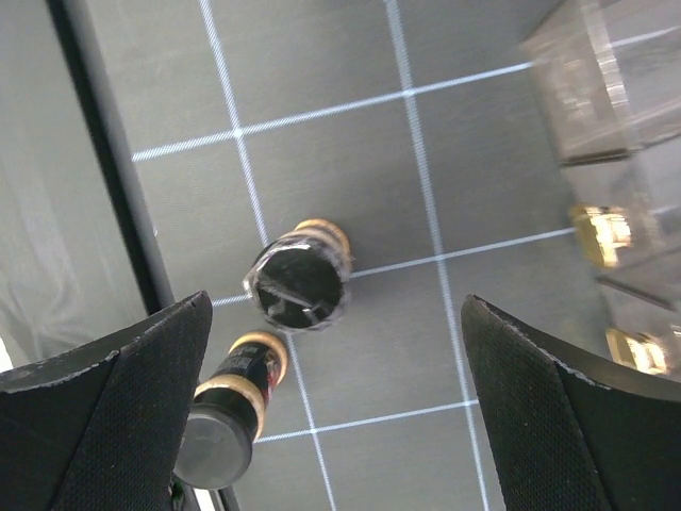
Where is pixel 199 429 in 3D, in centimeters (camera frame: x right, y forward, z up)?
(-6.2, 18.0, -7.6)

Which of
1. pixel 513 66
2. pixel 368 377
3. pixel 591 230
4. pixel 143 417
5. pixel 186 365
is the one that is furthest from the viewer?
pixel 368 377

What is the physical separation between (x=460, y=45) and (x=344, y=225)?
12.9 cm

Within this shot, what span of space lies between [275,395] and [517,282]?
0.594ft

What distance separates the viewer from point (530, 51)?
0.24 metres

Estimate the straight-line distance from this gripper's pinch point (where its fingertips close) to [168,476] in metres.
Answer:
0.07

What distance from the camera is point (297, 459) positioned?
0.30 m

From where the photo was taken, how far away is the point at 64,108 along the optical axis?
0.859 feet

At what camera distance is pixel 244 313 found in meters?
0.28

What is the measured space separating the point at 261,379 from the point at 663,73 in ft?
0.96

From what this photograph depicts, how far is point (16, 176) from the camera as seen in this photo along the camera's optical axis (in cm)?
26.9

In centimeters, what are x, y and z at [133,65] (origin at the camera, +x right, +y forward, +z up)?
(-13.0, 25.7, 11.8)

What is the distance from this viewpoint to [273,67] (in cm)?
25.4

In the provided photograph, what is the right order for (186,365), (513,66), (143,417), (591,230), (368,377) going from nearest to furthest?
(143,417) < (186,365) < (591,230) < (513,66) < (368,377)

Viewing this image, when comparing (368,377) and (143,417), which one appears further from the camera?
(368,377)

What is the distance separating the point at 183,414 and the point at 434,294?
0.18 m

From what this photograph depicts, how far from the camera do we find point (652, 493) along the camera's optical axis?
6.3 cm

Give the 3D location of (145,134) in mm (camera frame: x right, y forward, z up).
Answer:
(-126, 264, 77)

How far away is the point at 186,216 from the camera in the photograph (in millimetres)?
272

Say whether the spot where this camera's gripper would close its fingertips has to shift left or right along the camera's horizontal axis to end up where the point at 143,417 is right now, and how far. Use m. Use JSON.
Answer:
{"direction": "left", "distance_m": 0.046}

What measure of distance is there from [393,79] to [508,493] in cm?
22.3

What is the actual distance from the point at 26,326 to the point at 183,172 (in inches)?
6.15

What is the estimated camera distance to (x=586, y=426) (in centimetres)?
7.4

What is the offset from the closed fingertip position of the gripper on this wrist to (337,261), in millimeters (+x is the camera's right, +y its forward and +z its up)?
(1, 19, 15)

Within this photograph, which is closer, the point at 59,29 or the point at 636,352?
the point at 636,352

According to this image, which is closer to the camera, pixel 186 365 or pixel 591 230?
pixel 186 365

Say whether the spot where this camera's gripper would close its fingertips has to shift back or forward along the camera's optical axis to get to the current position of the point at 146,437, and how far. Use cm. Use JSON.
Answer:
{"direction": "back", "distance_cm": 4.7}
